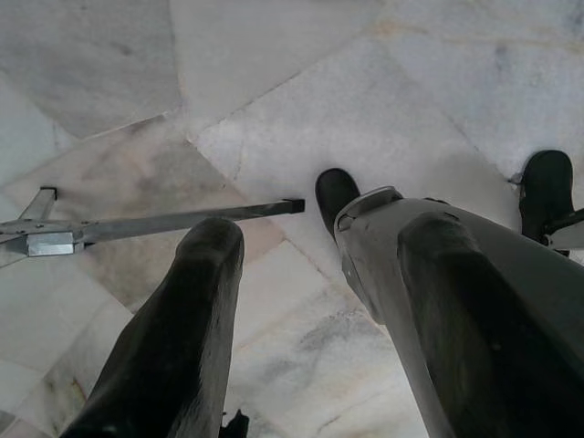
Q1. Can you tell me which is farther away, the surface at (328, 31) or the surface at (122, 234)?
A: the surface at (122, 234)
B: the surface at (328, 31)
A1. B

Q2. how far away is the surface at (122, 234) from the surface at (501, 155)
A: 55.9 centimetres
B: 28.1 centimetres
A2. A

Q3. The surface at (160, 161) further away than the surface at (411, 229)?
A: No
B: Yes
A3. B

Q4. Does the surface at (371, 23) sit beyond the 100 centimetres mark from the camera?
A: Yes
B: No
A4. B

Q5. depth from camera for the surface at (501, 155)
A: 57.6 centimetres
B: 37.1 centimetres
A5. A

